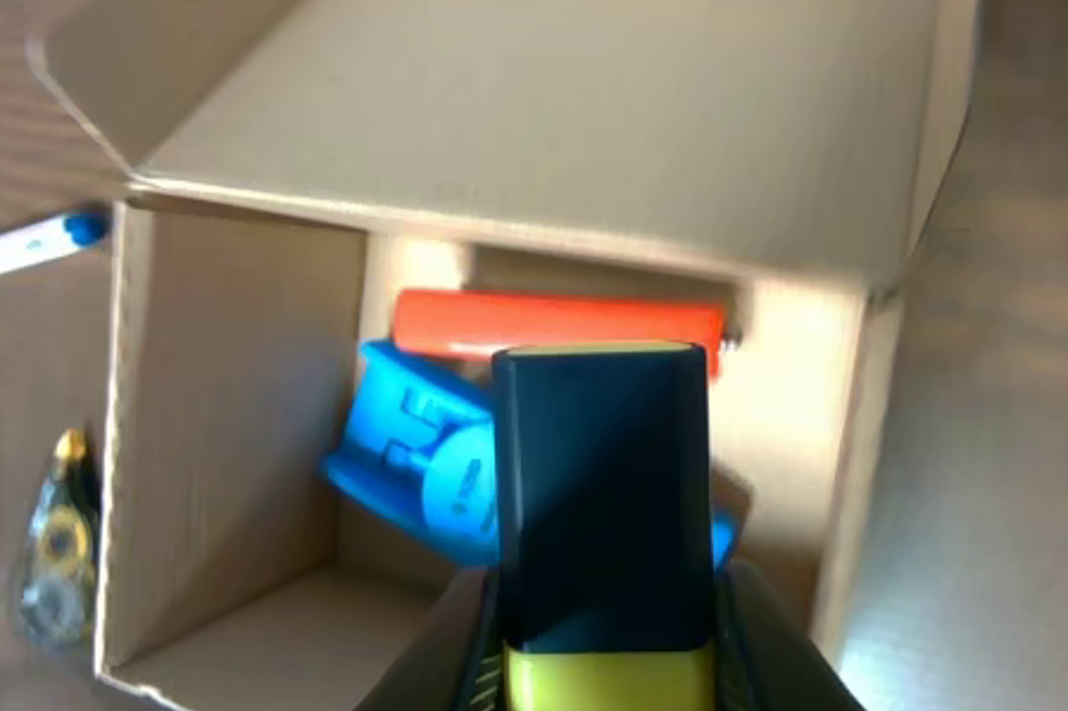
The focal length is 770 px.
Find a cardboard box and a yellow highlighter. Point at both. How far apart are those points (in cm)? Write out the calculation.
Cardboard box: pixel (614, 108), depth ≈ 18.3 cm
Yellow highlighter: pixel (610, 600), depth ≈ 8.0 cm
Difference in the image plane ≈ 8.2 cm
Depth difference = 18.3 − 8.0 = 10.3 cm
Straight-line distance = √(difference in the image plane² + depth difference²) = √(8.2² + 10.3²) = 13.2 cm
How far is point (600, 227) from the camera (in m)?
0.161
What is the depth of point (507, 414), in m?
0.082
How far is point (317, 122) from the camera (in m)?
0.197
